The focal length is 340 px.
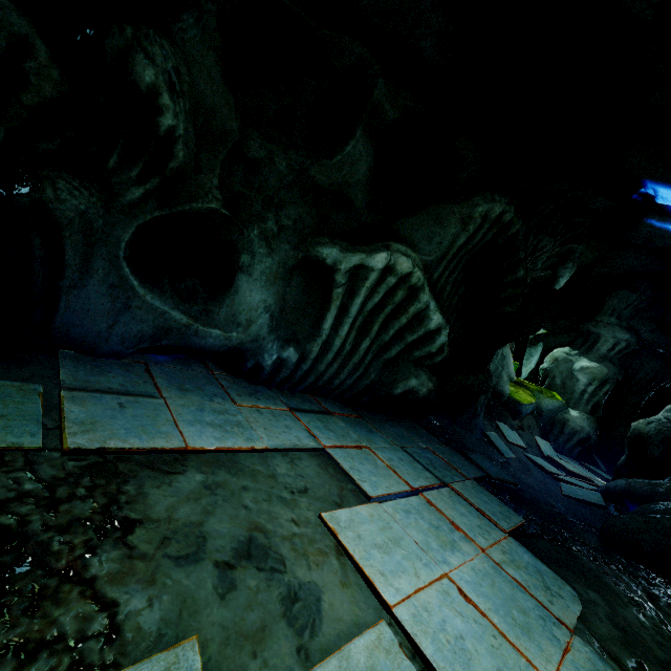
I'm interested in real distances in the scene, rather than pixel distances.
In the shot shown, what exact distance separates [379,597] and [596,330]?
13.1 metres

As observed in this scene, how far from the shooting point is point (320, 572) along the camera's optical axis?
7.25 ft

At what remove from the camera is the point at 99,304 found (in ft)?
10.8

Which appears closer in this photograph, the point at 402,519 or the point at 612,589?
the point at 402,519

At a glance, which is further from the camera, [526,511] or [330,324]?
[526,511]

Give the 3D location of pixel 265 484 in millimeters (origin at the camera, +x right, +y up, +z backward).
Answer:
(-580, -1244, -2793)

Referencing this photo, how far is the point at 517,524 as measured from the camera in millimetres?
4109

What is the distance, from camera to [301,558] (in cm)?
224

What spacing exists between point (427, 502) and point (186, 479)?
2597 millimetres

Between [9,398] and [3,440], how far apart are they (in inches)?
19.0

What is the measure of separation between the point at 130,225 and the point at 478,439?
831 centimetres

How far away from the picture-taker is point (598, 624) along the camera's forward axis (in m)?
2.94

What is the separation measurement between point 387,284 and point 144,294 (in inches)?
113

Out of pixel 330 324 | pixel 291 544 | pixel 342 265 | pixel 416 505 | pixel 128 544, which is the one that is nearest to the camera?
pixel 128 544

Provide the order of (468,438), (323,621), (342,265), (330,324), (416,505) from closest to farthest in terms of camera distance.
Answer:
(323,621) → (416,505) → (342,265) → (330,324) → (468,438)

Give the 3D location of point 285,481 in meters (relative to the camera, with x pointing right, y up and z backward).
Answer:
(-0.44, -1.29, -2.96)

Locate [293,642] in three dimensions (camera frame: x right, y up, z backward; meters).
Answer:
(-0.22, -1.60, -1.75)

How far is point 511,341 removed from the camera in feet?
20.5

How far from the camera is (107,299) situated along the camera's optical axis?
334 centimetres

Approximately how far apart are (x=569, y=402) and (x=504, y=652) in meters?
11.9

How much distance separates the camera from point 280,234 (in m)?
4.44

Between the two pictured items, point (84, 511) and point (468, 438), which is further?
point (468, 438)

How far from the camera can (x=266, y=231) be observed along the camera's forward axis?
431cm
